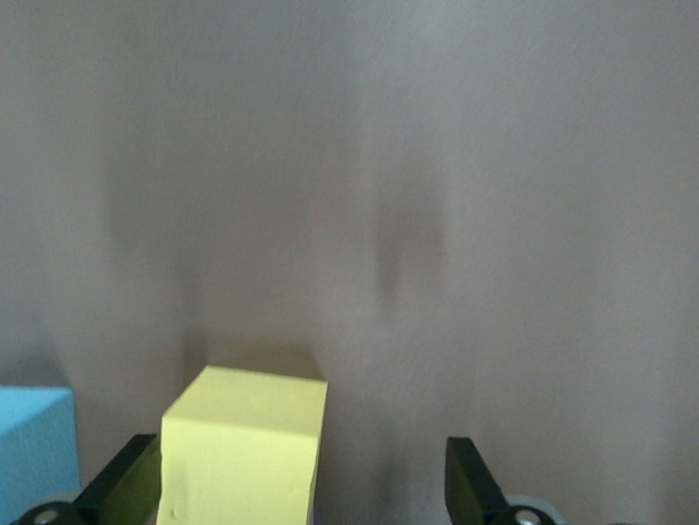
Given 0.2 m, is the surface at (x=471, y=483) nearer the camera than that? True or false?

True

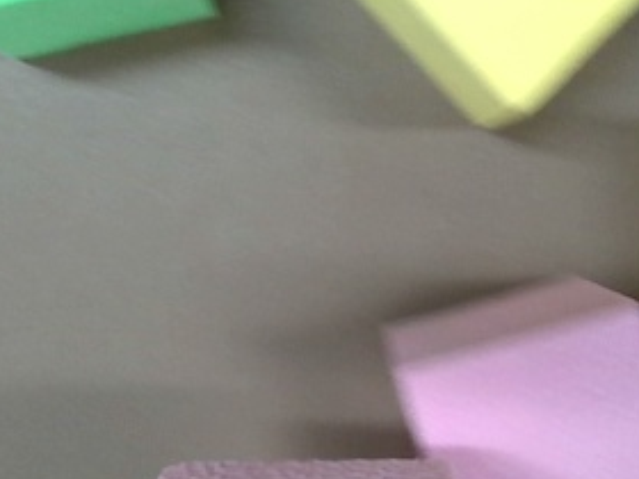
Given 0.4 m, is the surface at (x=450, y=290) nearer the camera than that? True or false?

True

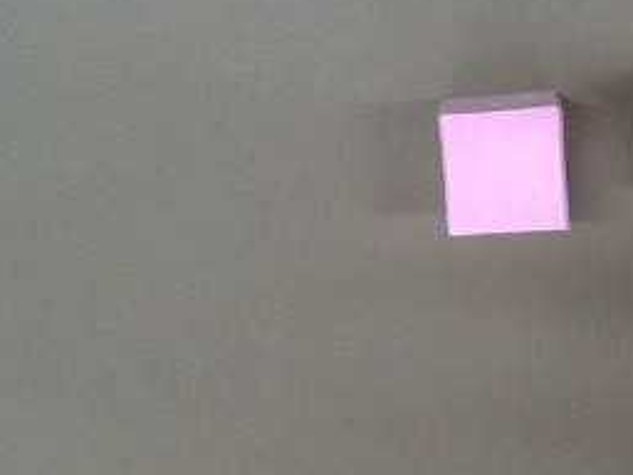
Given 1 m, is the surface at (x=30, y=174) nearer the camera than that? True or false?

True

